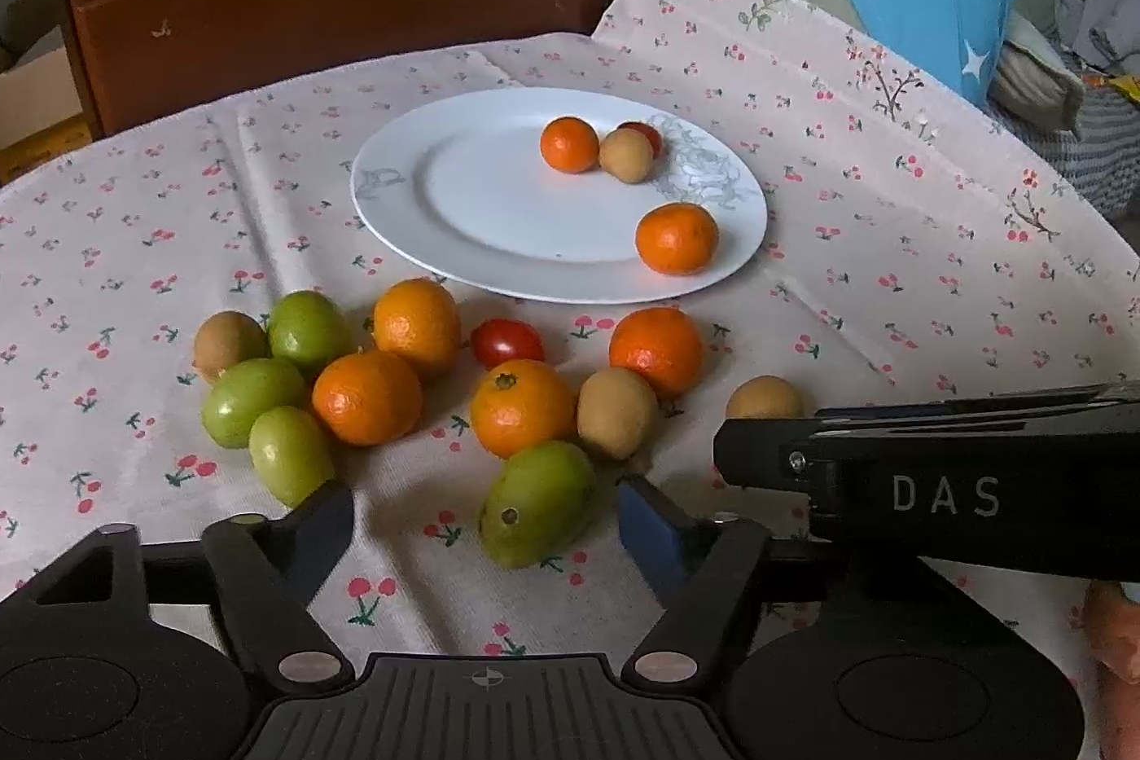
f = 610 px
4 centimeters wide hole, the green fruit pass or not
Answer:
Yes.
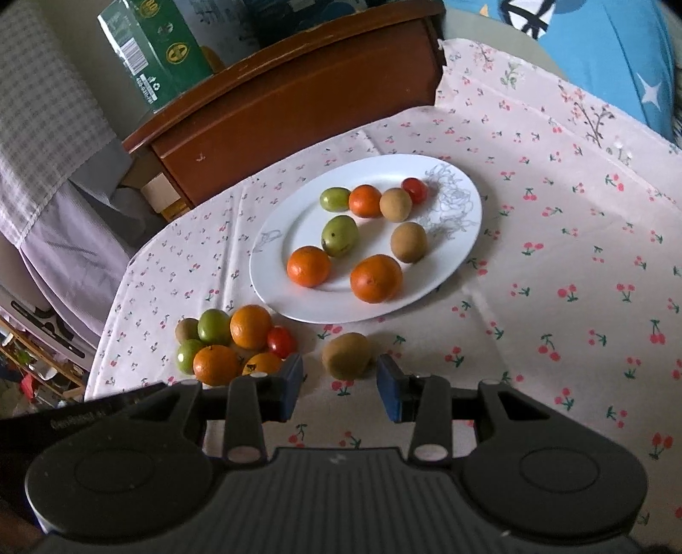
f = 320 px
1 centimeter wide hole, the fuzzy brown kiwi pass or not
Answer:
No.
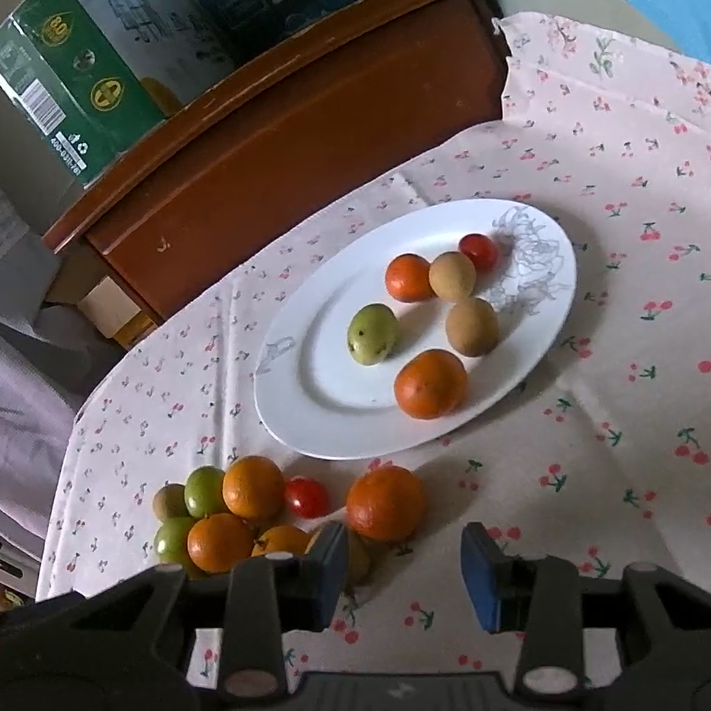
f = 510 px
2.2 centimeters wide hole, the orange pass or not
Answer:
No.
